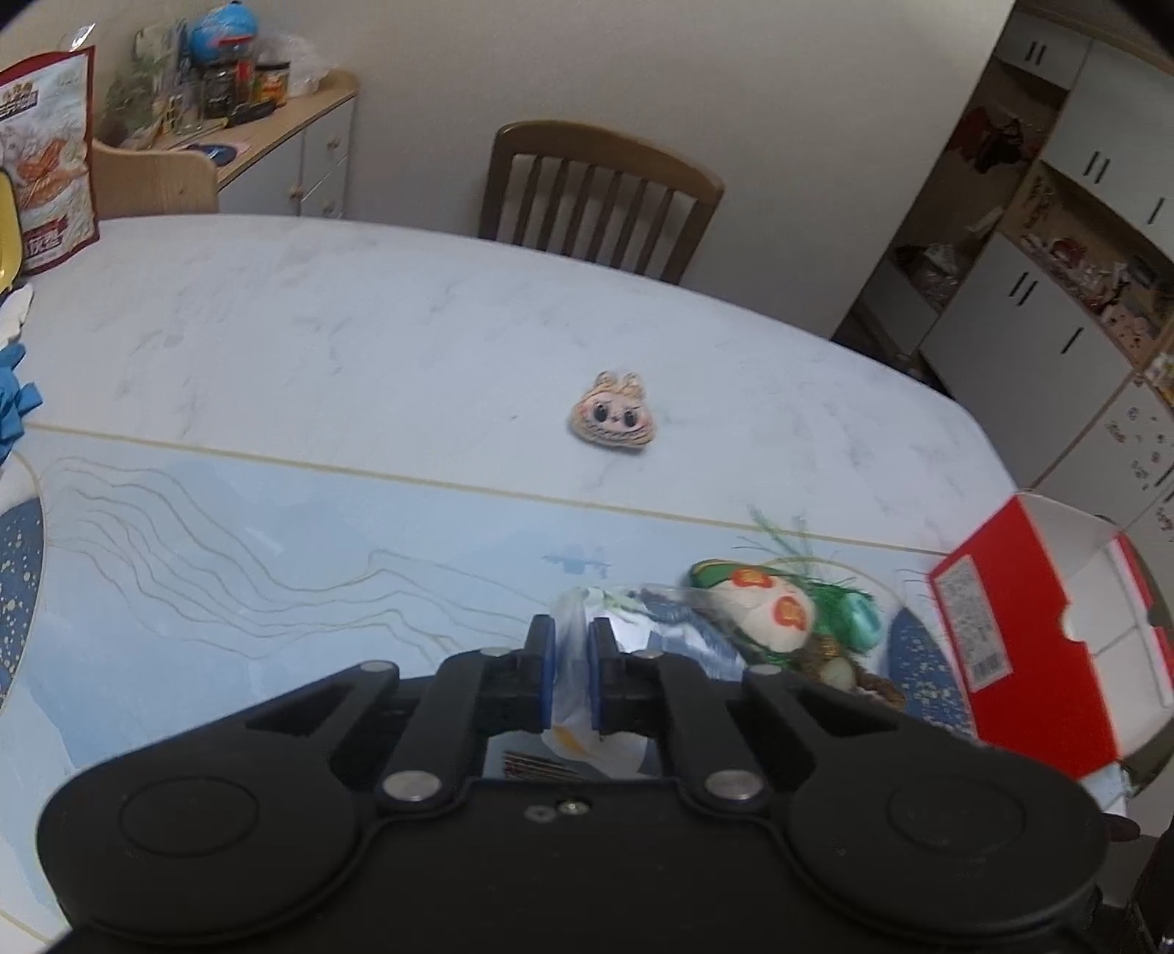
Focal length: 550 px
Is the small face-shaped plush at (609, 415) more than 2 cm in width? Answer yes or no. Yes
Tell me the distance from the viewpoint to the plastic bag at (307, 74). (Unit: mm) Somewhere near 672 mm.
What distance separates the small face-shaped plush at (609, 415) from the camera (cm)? Looks like 34.6 cm.
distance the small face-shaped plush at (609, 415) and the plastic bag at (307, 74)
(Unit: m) That's roughly 0.939 m.
